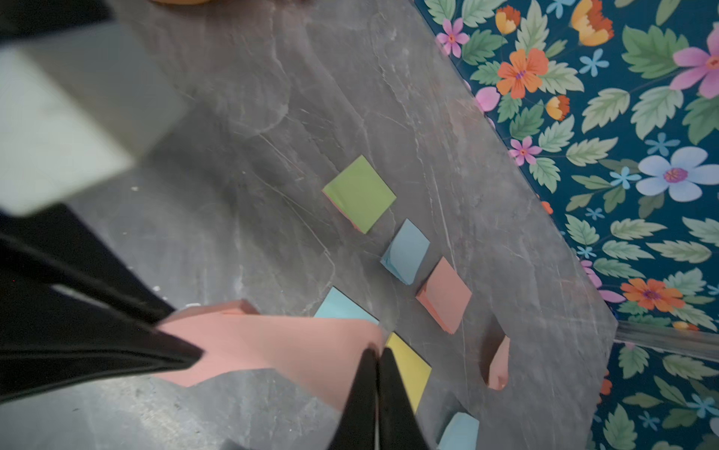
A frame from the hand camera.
<question>The surface at column 227, row 242 further away than the surface at column 370, row 433? Yes or no?</question>
<answer>Yes</answer>
<question>The surface at column 417, row 51 further away than the surface at column 77, row 281? Yes or no?</question>
<answer>Yes</answer>
<question>The surface at column 585, row 189 further away than the surface at column 145, row 173? Yes or no?</question>
<answer>Yes</answer>
